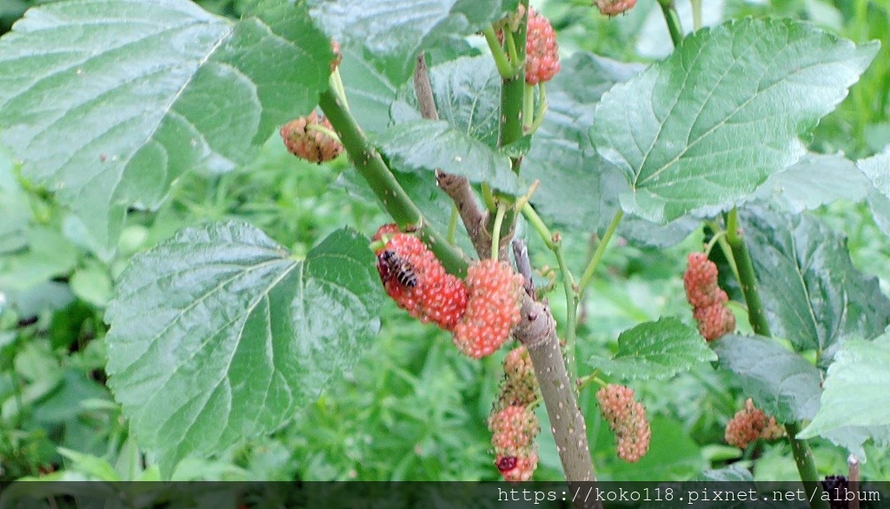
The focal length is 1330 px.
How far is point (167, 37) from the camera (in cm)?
22.9
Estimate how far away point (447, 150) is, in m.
0.231
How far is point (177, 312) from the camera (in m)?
0.262
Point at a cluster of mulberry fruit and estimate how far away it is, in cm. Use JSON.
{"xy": [450, 294], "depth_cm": 25.5}
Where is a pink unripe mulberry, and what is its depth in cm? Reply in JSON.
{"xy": [419, 280], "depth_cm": 25.0}
